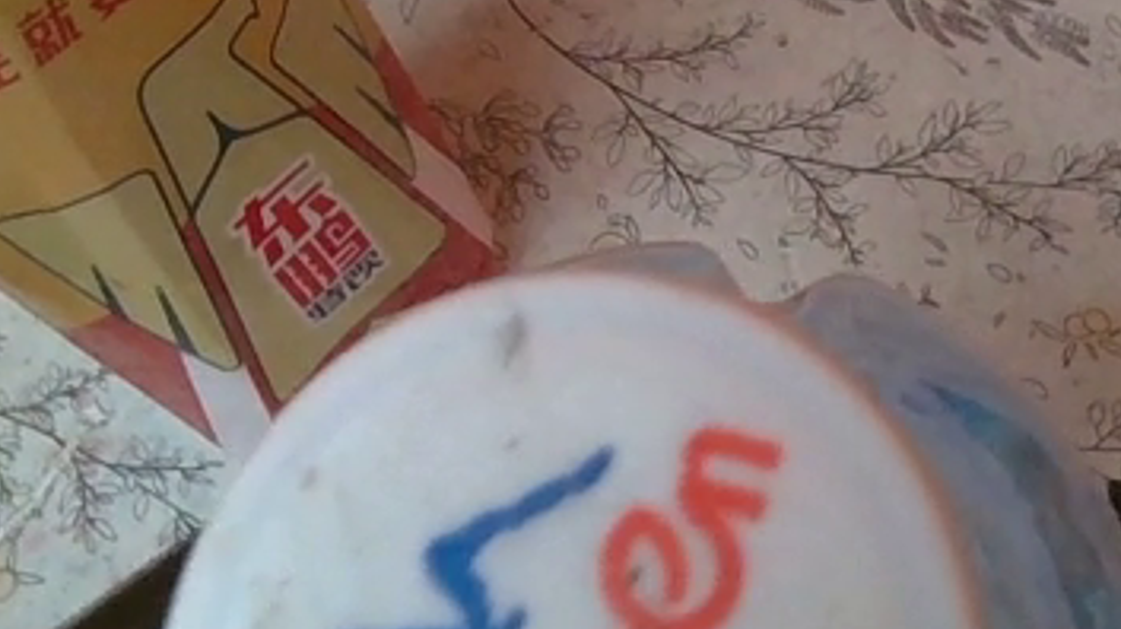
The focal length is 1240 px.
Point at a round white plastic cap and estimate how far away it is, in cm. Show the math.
Location: (582, 592)
Endpoints: (185, 578), (970, 578)
Span in pixels = 970 − 185 = 785 px
True span ≈ 3.9 cm
Depth = focal length × true span / span in pixels = 1240 × 3.9 / 785 = 6.2 cm
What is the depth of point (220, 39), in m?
0.15
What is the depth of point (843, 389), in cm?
6.3
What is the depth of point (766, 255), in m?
0.25
